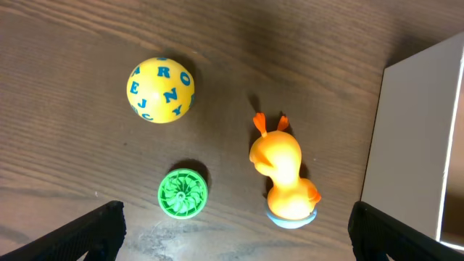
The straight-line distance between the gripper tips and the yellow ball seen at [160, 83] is 15.4 centimetres.
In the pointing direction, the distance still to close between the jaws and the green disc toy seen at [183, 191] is 12.0 centimetres.
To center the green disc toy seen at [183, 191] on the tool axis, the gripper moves 5.2 centimetres to the left and 9.1 centimetres down.
